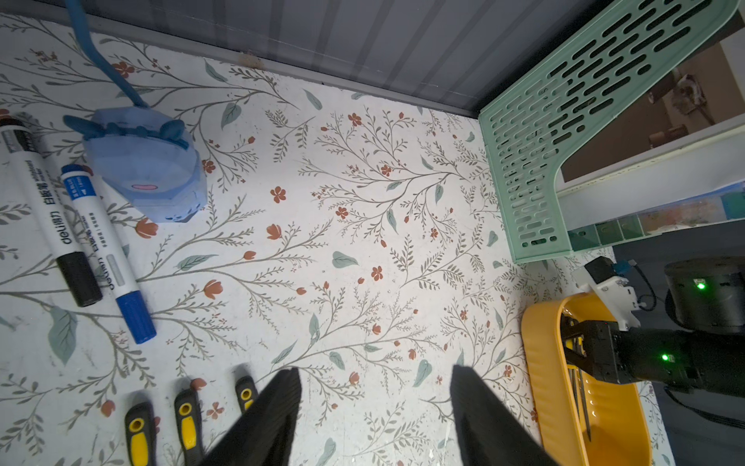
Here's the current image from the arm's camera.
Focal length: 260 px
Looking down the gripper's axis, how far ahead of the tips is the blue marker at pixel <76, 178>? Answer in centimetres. Roughly 13 centimetres
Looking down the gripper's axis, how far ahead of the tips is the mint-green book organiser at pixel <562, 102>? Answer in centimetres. Roughly 32 centimetres
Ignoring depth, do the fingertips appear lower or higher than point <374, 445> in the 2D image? Higher
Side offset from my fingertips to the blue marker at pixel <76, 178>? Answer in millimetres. 228 millimetres left
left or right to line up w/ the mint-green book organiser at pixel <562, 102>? Right
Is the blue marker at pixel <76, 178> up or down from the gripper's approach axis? Up
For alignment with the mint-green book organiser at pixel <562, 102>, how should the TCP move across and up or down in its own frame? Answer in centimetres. 25 centimetres right; 8 centimetres up
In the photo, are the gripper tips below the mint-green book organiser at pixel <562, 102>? Yes
